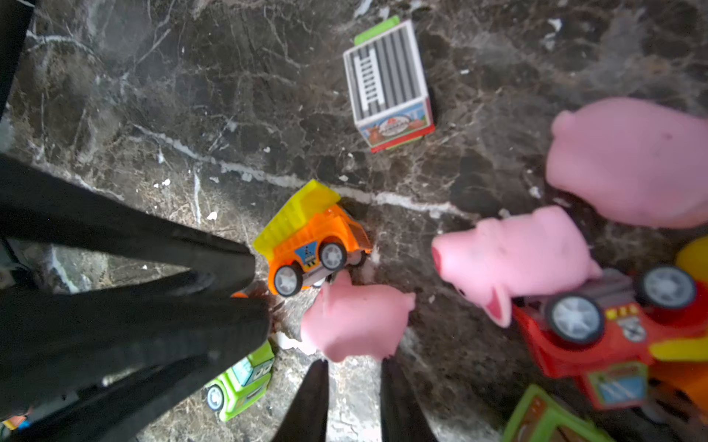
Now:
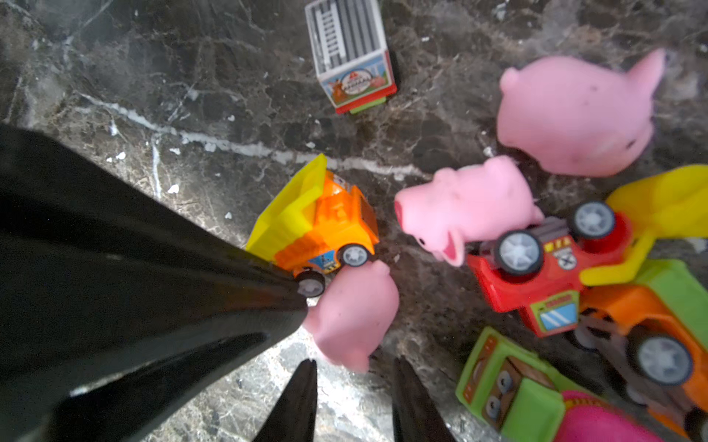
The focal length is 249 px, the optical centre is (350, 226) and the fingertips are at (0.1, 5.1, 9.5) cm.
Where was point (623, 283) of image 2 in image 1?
[703, 361]
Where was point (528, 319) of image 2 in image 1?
[584, 388]
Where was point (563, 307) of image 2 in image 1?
[628, 379]
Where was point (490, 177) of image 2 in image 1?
[541, 230]
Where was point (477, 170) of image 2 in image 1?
[525, 222]
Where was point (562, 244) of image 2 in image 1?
[628, 312]
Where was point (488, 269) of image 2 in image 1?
[537, 330]
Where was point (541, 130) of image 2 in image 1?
[600, 178]
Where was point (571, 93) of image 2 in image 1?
[638, 140]
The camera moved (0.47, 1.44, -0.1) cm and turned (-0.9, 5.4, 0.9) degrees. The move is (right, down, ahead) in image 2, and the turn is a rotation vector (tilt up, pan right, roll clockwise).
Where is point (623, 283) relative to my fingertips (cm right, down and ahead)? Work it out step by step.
Same point in image 1: (703, 361)
Lens distortion: small
Without the rotation = (703, 361) rotated by (0.9, -5.4, -0.9) degrees = (640, 336)
Disparity in y = 336 - 283 = 53 px
Pixels from centre = 336 - 226 = 110 px
Depth = (focal length * move down - pixels from centre * move ahead) / disparity = (249 * 1.44 - 110 * (-0.1)) / 53 = (358.56 - (-11)) / 53 = 369.56 / 53 = 7.0 cm
Right of the camera = (x - centre x) * depth / focal length = (623 - 350) * 7.0 / 249 = 7.7 cm
Down from the camera = (y - centre y) * depth / focal length = (283 - 226) * 7.0 / 249 = 1.6 cm
From the fingertips = (right, down, depth) - fingertips = (7.7, 1.6, 7.0) - (0.1, 5.1, 9.5) = (7.6, -3.5, -2.5) cm
Is that point where the fingertips would close? no
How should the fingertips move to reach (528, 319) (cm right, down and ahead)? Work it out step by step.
Same point in image 1: (584, 388)
Lens distortion: small
Without the rotation = (584, 388) rotated by (0.9, -5.4, -0.9) degrees = (544, 367)
Disparity in y = 367 - 319 = 48 px
Pixels from centre = 367 - 226 = 141 px
Depth = (focal length * move down - pixels from centre * move ahead) / disparity = (249 * 1.44 - 141 * (-0.1)) / 48 = (358.56 - (-14.1)) / 48 = 372.66 / 48 = 7.8 cm
Right of the camera ≈ 5.6 cm
Down from the camera ≈ 2.7 cm
From the fingertips = (right, down, depth) - fingertips = (5.6, 2.7, 7.8) - (0.1, 5.1, 9.5) = (5.5, -2.4, -1.7) cm
Is that point where the fingertips would close? no
